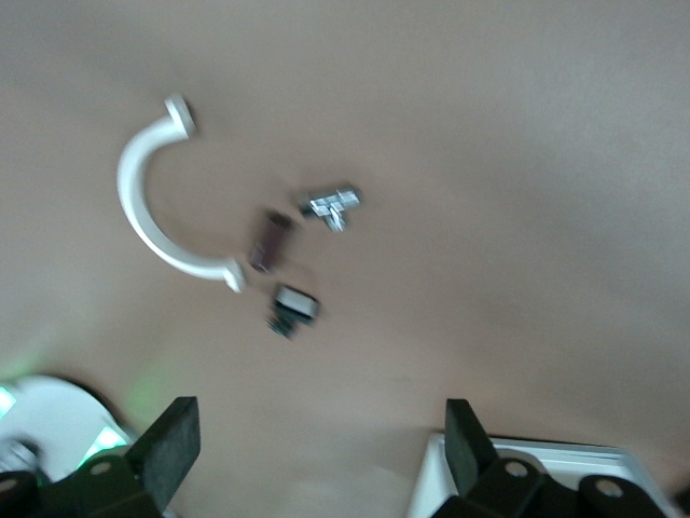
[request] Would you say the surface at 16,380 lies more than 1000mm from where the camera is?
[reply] No
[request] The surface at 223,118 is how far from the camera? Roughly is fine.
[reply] 394mm
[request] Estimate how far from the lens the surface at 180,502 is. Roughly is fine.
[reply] 721mm
